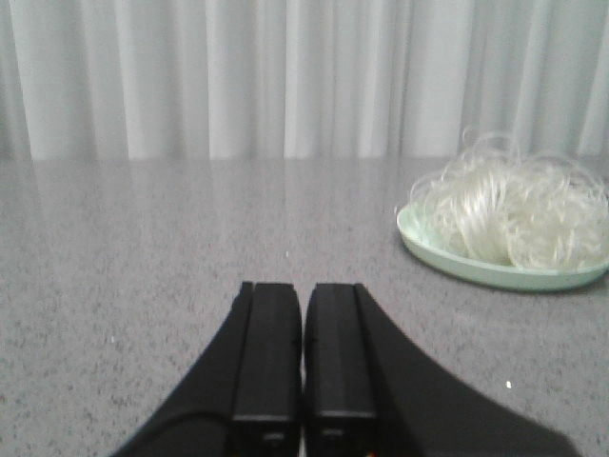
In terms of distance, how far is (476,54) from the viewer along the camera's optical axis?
0.786m

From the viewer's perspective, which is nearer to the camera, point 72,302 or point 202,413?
point 202,413

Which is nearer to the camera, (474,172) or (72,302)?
(72,302)

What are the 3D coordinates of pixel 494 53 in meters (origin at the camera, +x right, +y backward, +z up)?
(0.318, -0.790, 0.258)

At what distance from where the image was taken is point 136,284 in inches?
14.30

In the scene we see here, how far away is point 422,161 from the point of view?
2.560 feet

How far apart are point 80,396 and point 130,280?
0.430 ft

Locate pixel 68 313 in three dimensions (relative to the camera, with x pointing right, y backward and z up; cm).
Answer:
(-16.2, -32.2, -7.3)

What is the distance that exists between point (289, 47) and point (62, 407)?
2.049ft

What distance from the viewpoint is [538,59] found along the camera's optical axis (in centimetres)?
78.2

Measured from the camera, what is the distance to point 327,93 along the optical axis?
787mm

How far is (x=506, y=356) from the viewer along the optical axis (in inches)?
11.04

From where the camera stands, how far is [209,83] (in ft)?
2.464

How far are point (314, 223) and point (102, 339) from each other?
0.826 ft

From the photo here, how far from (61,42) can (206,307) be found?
1.939ft

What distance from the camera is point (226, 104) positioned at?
2.514ft

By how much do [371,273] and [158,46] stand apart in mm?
547

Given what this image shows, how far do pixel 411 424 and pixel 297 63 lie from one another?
0.731 m

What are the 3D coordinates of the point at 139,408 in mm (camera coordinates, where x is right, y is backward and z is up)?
(-83, -237, -101)

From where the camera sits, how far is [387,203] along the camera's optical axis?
1.837 ft

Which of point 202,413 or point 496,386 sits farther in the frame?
point 496,386

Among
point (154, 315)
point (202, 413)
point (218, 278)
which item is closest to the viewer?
point (202, 413)

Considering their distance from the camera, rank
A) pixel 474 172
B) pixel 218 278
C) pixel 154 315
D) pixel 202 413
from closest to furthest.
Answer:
pixel 202 413 < pixel 154 315 < pixel 218 278 < pixel 474 172
